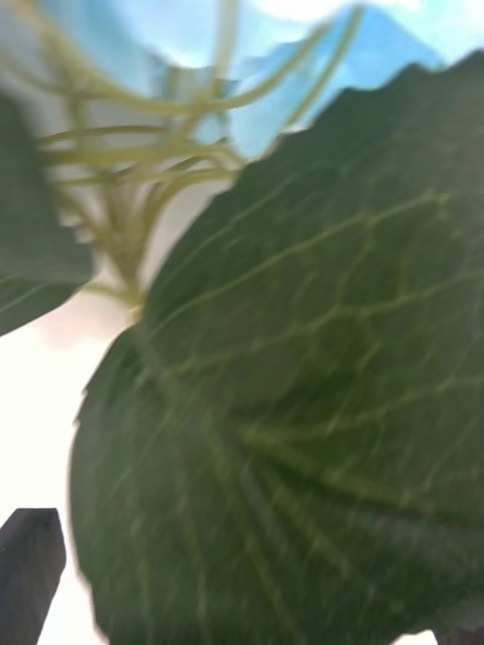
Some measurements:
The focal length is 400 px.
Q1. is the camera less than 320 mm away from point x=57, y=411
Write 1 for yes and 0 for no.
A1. 1

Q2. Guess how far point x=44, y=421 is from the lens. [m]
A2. 0.132 m

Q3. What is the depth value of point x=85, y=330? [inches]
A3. 4.8 in

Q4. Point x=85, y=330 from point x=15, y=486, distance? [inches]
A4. 2.7 in

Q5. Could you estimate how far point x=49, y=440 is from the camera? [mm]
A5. 135 mm

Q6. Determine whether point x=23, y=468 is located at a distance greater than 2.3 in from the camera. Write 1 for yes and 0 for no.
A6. 1

